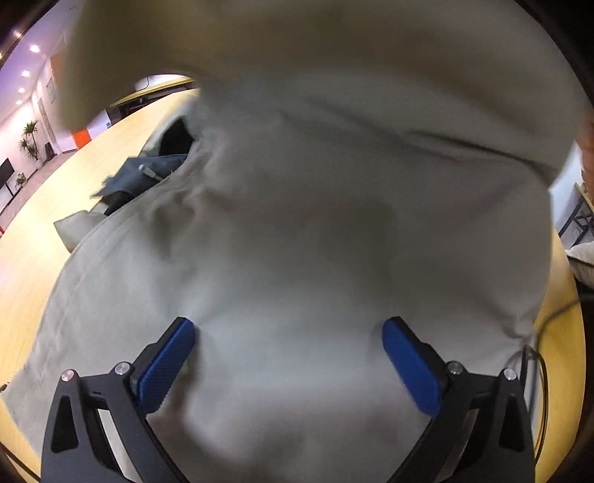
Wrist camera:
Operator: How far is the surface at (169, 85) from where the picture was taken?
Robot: It's about 114.8 centimetres away.
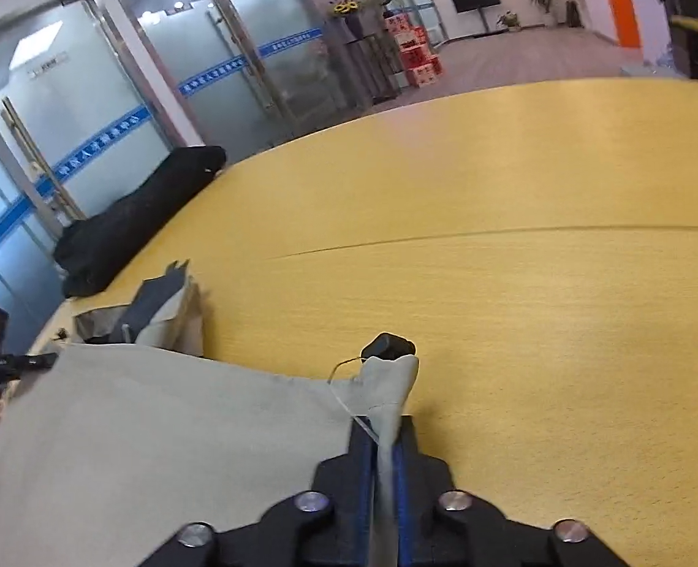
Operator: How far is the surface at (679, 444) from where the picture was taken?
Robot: It's about 9.3 centimetres away.
